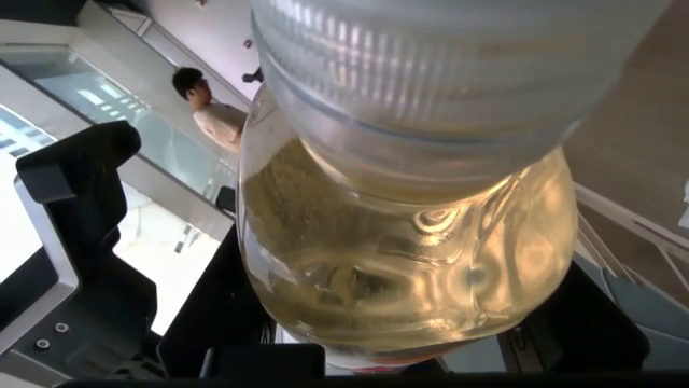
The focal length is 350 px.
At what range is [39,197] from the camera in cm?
19.7

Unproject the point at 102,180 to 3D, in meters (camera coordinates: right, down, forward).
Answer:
(-0.163, -0.009, 0.237)

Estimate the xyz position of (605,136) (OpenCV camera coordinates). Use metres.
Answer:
(0.543, -0.118, 0.716)

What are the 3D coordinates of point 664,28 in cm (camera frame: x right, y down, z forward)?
(71.8, -36.7, 77.4)

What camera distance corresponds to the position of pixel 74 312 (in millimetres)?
235

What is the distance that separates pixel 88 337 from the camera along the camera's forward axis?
0.778 feet

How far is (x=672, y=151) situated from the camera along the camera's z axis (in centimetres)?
59.4

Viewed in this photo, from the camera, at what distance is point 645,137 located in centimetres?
64.6

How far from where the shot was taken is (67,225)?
0.727ft

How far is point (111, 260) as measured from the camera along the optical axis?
0.256 m

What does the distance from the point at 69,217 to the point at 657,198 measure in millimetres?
766

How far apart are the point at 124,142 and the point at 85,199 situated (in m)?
0.059

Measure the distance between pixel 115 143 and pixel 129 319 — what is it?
12.9cm

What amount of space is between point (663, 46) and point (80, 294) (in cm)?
107.9

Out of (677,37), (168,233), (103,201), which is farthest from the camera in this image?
(168,233)

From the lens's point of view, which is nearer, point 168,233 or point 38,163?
point 38,163

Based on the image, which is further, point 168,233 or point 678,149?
point 168,233

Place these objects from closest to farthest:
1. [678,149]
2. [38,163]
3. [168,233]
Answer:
[38,163]
[678,149]
[168,233]

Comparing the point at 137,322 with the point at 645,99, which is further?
the point at 645,99

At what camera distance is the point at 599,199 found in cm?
63.5

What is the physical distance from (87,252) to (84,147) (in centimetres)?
7.3

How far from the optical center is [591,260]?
3.323 ft

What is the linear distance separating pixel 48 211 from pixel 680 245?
0.721m
